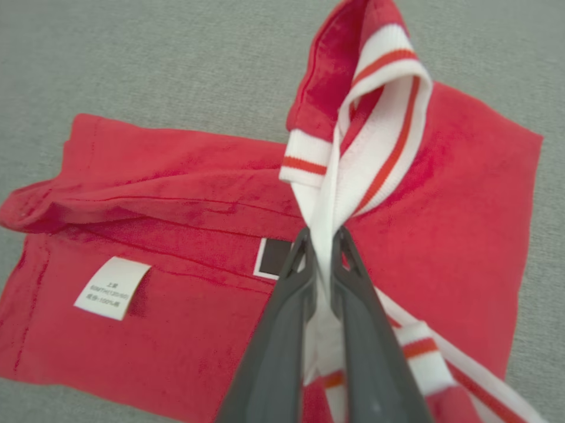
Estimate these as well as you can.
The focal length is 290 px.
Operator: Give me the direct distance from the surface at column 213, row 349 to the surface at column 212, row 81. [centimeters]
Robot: 18.2 centimeters
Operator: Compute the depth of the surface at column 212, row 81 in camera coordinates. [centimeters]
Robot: 21.9 centimeters
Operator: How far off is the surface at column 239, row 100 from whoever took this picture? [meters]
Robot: 0.212 meters
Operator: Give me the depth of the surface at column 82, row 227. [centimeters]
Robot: 18.6 centimeters
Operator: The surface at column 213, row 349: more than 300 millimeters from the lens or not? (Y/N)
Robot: N
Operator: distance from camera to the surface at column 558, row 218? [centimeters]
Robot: 17.4 centimeters
